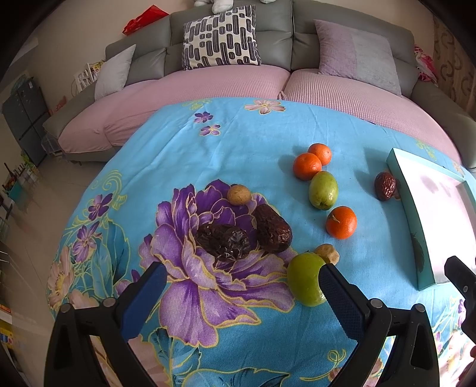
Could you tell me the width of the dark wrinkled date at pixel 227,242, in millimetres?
35 mm
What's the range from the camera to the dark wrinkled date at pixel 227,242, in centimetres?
15.9 cm
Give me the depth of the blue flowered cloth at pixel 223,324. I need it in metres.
0.141 m
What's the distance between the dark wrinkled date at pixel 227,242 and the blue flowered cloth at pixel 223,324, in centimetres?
7.7 cm
